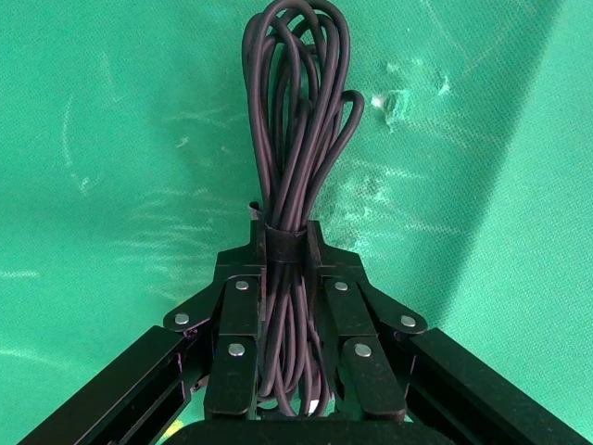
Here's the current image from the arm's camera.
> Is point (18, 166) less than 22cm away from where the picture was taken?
Yep.
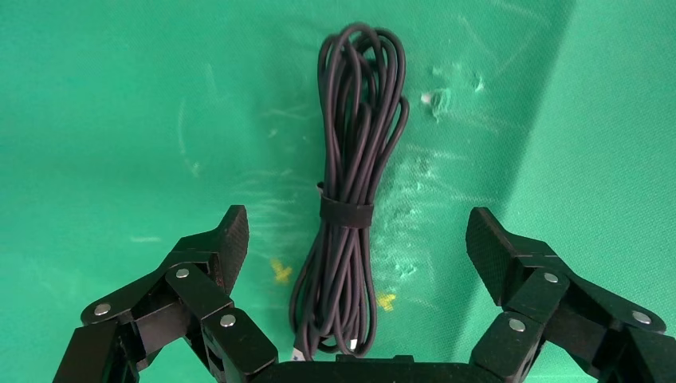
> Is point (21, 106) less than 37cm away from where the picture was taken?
Yep.
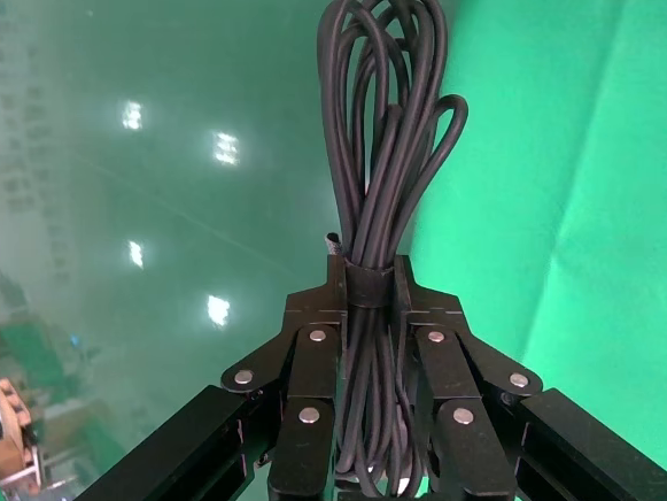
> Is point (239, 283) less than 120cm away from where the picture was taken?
Yep.
